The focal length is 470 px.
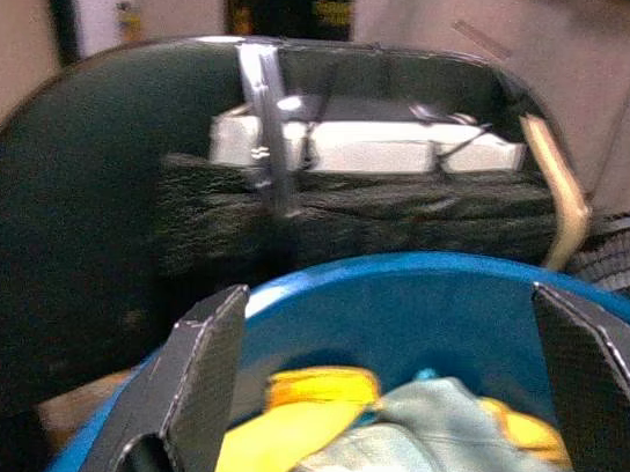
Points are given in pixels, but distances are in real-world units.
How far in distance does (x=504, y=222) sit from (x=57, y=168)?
0.786ft

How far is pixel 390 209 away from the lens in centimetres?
23.3

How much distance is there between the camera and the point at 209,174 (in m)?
0.213

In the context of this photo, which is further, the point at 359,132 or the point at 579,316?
the point at 359,132

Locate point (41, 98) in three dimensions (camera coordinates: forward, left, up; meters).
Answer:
(0.247, 0.142, 0.071)

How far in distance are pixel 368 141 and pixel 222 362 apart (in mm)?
183

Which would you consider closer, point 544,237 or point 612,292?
point 544,237

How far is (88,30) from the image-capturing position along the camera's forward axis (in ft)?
2.956

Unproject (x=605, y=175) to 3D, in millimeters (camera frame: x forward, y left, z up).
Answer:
(829, -527, 111)

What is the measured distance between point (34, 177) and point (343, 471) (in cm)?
21.3

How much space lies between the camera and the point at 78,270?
25.6cm

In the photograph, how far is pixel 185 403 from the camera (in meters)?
0.071

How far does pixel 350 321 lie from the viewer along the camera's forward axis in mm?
232

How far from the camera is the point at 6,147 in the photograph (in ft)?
0.794

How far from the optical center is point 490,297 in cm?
24.2

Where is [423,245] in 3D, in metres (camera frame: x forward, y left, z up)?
(0.244, -0.057, -0.005)

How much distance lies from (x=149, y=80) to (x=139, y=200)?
0.065m

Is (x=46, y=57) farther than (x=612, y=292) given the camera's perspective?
Yes

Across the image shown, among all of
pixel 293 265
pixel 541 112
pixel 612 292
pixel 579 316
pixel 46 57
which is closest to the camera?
pixel 579 316

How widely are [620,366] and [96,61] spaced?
0.270 metres

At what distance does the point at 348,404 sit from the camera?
241 millimetres

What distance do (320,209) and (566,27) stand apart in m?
1.011

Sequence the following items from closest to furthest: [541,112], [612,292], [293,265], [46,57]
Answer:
[293,265]
[541,112]
[612,292]
[46,57]
